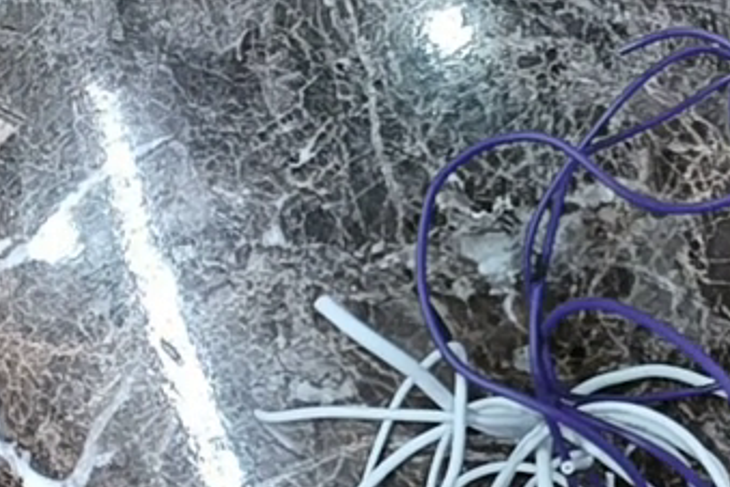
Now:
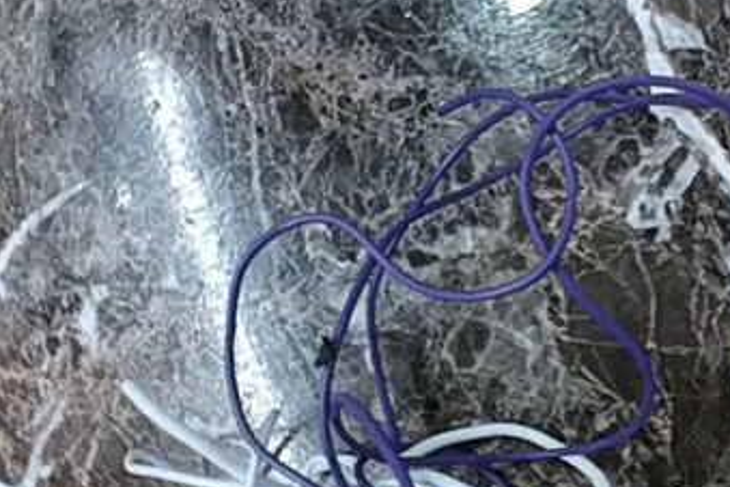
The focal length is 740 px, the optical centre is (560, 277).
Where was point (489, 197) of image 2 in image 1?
[626, 150]
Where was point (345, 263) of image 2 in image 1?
[480, 214]
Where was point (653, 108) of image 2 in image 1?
out of view
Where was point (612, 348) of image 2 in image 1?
out of view
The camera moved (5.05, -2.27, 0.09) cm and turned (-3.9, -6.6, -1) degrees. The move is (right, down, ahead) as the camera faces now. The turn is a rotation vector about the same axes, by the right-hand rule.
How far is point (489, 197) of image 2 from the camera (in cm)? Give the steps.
Same point in image 1: (626, 150)
Lens distortion: small
Without the rotation = (626, 150) rotated by (3.9, 6.6, 1) degrees = (718, 97)
Parallax in x = 718 - 489 = 229 px
Pixels from centre = 718 - 560 = 158 px
Depth = (focal length · move right - pixels from centre · move ahead) / parallax = (740 · 5.05 - 158 · 0.09) / 229 = (3737 - 14.22) / 229 = 3722.78 / 229 = 16.3 cm
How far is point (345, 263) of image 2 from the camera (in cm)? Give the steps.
Same point in image 1: (480, 214)
Lens distortion: small
Without the rotation = (480, 214) rotated by (3.9, 6.6, 1) degrees = (567, 163)
Parallax in x = 567 - 345 = 222 px
Pixels from centre = 567 - 560 = 7 px
Depth = (focal length · move right - pixels from centre · move ahead) / parallax = (740 · 5.05 - 7 · 0.09) / 222 = (3737 - 0.63) / 222 = 3736.37 / 222 = 16.8 cm
